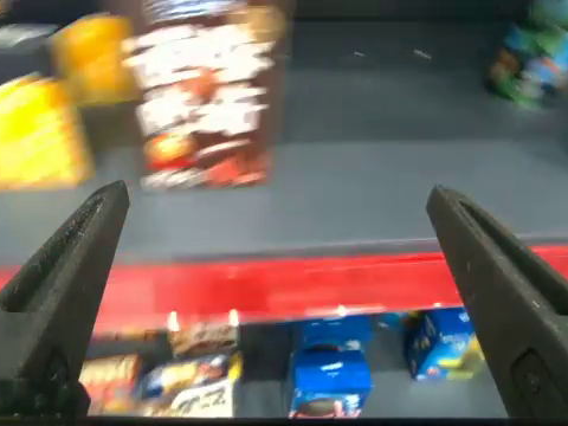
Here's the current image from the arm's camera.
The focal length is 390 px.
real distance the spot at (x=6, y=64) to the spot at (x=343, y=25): 35.3 centimetres
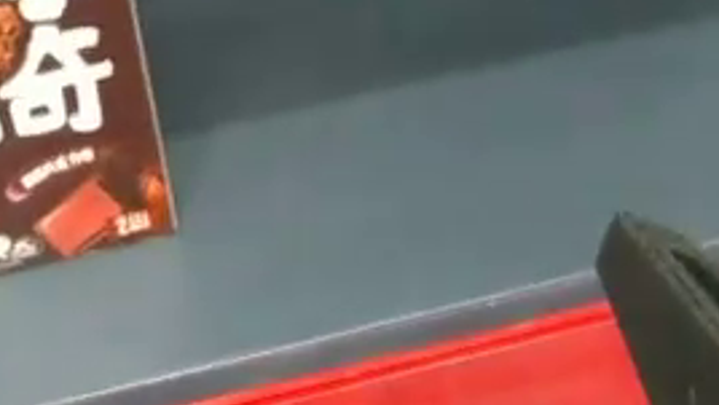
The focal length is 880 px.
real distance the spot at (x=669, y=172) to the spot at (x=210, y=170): 15.4 centimetres
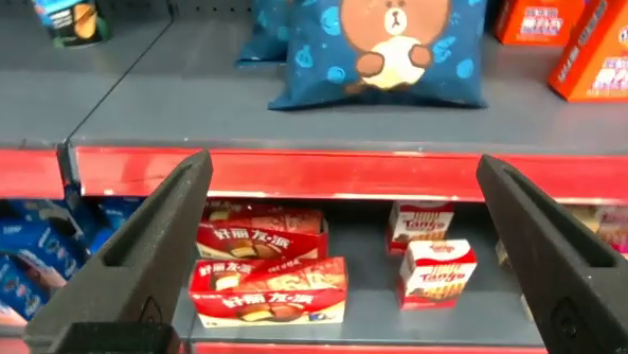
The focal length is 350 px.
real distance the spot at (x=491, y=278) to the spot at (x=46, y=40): 79.5 centimetres
